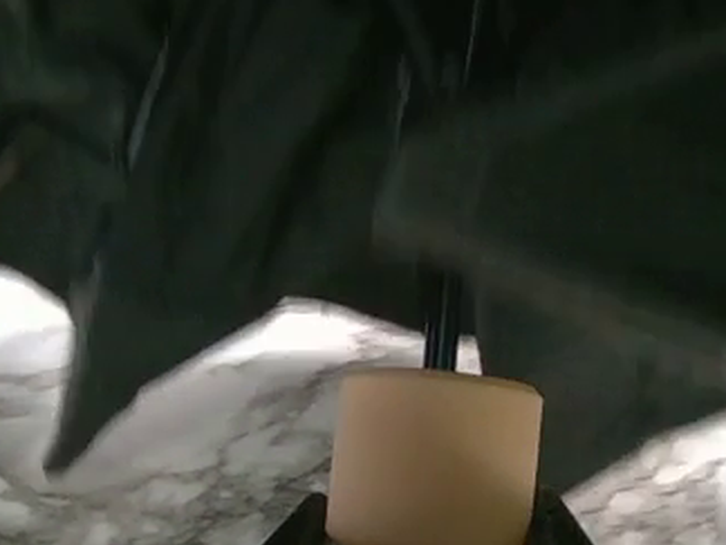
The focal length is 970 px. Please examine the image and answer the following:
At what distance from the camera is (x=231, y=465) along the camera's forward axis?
0.522 metres

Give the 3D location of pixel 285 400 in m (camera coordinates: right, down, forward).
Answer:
(-0.042, 0.073, 0.553)

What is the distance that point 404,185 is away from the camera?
13.4 centimetres

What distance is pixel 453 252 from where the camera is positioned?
134 mm

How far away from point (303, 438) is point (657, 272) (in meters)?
0.422

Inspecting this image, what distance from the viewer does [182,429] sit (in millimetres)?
534

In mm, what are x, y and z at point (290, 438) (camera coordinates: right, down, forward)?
(-39, 92, 537)

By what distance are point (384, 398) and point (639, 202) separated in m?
0.044

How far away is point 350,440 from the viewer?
0.130 m

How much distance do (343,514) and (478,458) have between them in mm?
20

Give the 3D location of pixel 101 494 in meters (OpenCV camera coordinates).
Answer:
(-0.131, 0.114, 0.504)

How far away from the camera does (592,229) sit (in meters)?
0.133

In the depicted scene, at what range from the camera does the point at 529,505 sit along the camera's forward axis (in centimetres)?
12.7

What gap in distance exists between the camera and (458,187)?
0.134m

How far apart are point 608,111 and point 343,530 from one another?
0.067 metres

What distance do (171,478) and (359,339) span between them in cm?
13.9

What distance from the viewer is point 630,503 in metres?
0.535
